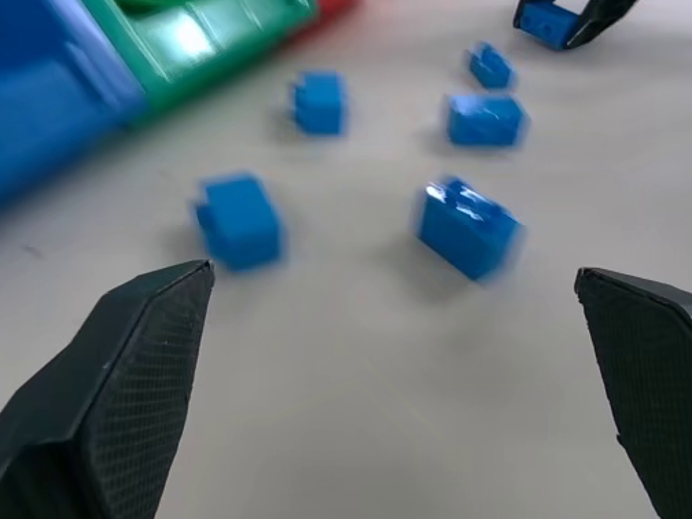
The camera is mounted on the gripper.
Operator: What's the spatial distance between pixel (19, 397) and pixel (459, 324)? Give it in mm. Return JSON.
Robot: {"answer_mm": 126}
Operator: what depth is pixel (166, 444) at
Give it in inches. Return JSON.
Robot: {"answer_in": 3.1}
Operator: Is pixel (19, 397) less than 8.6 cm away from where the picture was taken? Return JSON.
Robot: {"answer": true}
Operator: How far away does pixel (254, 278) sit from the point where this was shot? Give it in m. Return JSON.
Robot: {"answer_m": 0.174}
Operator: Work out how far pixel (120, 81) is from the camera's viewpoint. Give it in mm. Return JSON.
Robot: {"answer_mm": 187}
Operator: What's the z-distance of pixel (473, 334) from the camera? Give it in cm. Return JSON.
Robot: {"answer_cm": 16.3}
